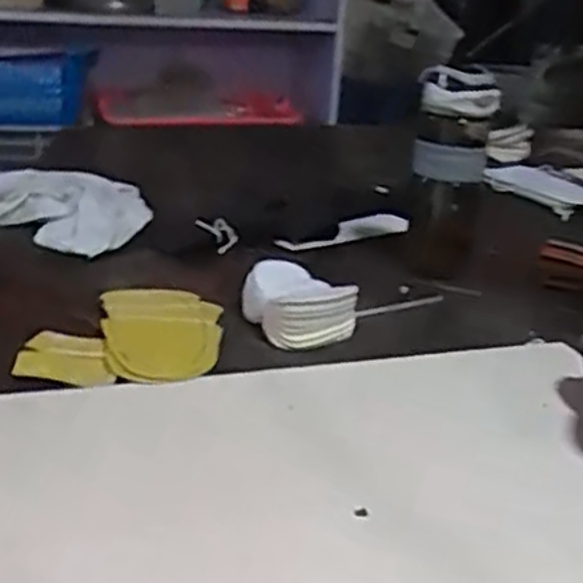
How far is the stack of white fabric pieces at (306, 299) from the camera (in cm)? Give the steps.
Opposite edges: (241, 304), (357, 304)
Real size ~ 10.8 cm
Size in pixels = 357 - 241 = 116 px
Focal length ~ 860 px
Distance = focal length * real size / size in pixels = 860 * 10.8 / 116 = 80.1 cm
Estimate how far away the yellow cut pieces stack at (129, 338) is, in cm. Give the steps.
Opposite edges: (16, 353), (220, 341)
Real size ~ 17.9 cm
Size in pixels = sqrt((220 - 16)**2 + (353 - 341)**2) = 204 px
Distance = focal length * real size / size in pixels = 860 * 17.9 / 204 = 75.5 cm
